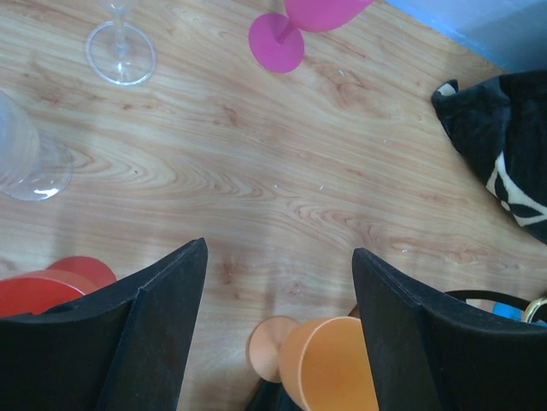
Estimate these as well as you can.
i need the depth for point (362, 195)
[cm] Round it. 47 centimeters
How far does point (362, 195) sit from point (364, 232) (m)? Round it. 0.05 meters
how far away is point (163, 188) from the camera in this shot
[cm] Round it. 37 centimeters
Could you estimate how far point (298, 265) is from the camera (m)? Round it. 0.43 meters
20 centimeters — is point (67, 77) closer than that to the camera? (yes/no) no
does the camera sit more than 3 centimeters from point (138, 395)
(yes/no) yes
